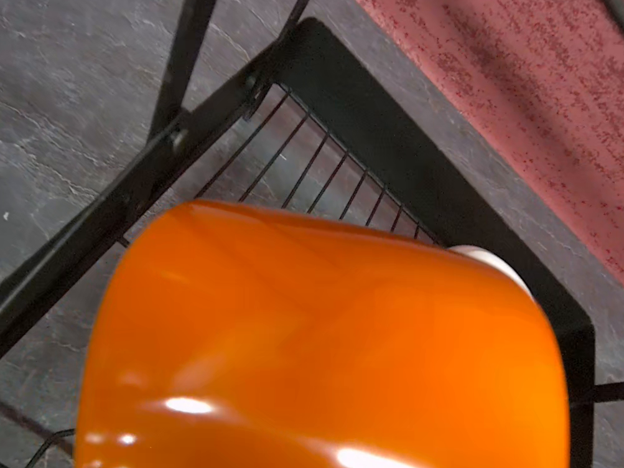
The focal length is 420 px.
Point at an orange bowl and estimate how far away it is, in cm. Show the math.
Pixel: (320, 455)
Opposite edges: (76, 439), (567, 437)
Size in the image = √((567 - 76)² + (439 - 437)²) = 491 px
Physical size ≈ 7.3 cm
Depth = focal length · physical size / size in the image = 420 · 7.3 / 491 = 6.2 cm
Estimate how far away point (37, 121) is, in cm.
20.8
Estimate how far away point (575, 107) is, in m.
0.42
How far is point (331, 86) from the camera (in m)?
0.26
